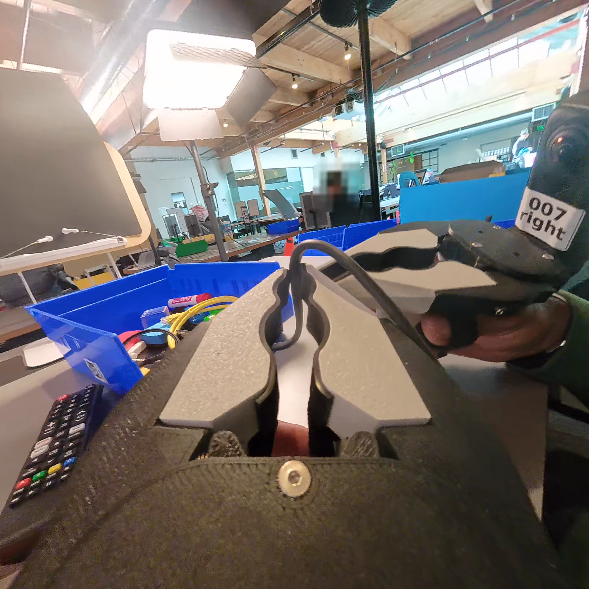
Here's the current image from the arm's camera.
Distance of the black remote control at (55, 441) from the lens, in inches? I'd say 8.8 inches.
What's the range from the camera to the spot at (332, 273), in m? Approximately 0.166 meters.
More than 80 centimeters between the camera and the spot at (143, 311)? No.
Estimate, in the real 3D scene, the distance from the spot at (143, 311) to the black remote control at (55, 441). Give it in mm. approx 287 millimeters
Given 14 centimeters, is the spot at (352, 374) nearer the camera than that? Yes.
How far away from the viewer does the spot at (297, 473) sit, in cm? That's 5.2 centimeters.
